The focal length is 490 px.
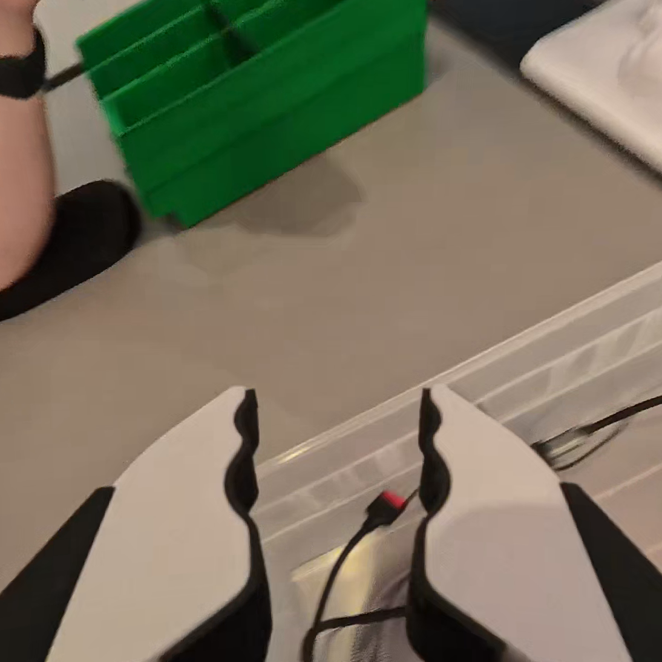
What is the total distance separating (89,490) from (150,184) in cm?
25.8

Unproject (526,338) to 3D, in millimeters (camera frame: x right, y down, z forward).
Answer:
(83, 6, 208)

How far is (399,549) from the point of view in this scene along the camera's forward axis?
259 mm

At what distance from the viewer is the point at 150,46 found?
0.571 metres

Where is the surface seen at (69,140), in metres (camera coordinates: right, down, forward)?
(-0.320, -0.221, 0.665)

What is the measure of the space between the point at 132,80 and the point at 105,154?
0.088 meters

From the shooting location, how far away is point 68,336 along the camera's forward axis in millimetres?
450

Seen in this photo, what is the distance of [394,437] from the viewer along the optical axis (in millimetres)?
218

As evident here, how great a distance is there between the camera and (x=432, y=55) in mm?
546

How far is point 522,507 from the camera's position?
8.2cm

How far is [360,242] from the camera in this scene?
41.9 centimetres

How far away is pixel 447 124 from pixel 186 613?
48.4cm

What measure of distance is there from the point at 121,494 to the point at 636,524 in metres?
0.260

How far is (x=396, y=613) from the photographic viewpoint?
0.224 meters

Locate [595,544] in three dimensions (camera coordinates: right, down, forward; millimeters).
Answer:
(43, 36, 74)

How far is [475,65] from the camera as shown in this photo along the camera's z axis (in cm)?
51.7
